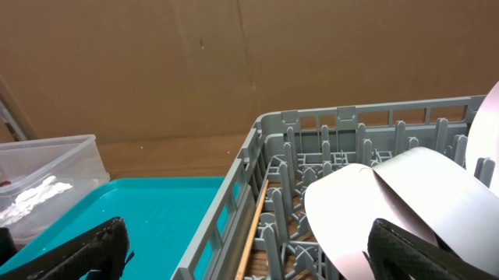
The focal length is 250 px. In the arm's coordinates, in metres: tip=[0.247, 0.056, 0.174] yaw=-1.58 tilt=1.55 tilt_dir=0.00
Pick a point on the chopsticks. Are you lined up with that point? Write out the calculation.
Chopsticks: at (253, 225)
Going straight down, the gripper lands: below the image
Gap right in the image ≈ -0.024 m
Gap up in the image ≈ 0.177 m
Image right, in the arm's axes = (cos(yaw), sin(yaw)) = (cos(-1.58), sin(-1.58)) = (-0.009, -1.000)
Image up, in the arm's axes = (-sin(yaw), cos(yaw)) = (1.000, -0.009)
Move = gap right × image right + gap up × image up = -0.024 × (-0.009, -1.000) + 0.177 × (1.000, -0.009) = (0.177, 0.022) m
Goal = tip + move = (0.247, 0.056) + (0.177, 0.022) = (0.424, 0.078) m
Length of the move = √(0.177² + 0.022²) = 0.178 m
Lined up (within 0.02 m)? 0.178 ≥ 0.02, so no
